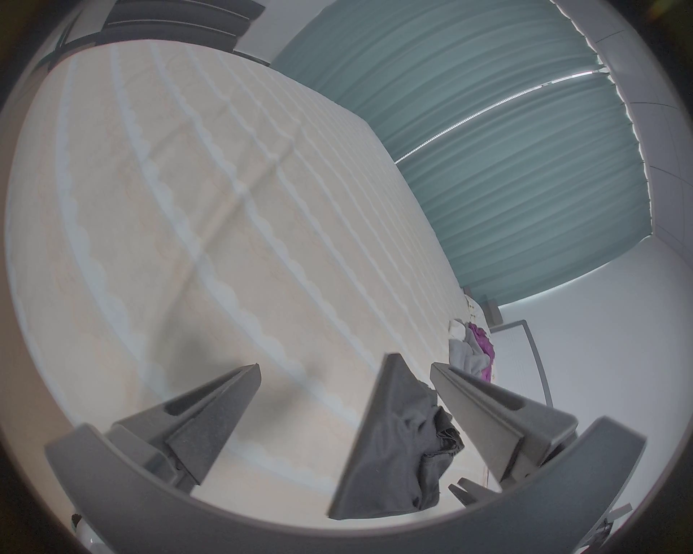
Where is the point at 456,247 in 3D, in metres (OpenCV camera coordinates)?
(0.998, -0.273, 1.533)

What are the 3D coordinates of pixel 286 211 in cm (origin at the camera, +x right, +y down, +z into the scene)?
(-7.2, -7.9, 21.1)

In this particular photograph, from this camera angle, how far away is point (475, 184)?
1194 mm

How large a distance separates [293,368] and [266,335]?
37 millimetres

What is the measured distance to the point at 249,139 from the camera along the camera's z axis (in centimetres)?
19.7

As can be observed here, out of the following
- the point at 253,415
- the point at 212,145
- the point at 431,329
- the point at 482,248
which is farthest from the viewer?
the point at 482,248

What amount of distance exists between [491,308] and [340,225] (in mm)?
1942

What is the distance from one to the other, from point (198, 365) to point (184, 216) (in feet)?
0.378

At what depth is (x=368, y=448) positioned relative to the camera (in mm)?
159

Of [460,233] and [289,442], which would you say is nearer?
[289,442]

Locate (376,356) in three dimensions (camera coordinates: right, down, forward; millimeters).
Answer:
(42, 110, 245)

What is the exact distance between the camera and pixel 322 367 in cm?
17.5

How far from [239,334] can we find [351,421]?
0.149m

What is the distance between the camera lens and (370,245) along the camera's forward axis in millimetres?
346

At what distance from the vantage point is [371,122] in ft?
4.096

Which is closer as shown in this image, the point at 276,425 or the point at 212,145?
the point at 276,425

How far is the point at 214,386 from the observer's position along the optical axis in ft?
0.202

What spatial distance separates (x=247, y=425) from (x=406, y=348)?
0.283 m

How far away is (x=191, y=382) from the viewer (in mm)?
88

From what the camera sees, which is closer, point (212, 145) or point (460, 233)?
point (212, 145)

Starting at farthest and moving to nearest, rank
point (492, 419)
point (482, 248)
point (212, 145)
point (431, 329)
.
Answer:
point (482, 248), point (431, 329), point (212, 145), point (492, 419)

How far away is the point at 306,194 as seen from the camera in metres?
0.250

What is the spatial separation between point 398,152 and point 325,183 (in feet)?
4.564
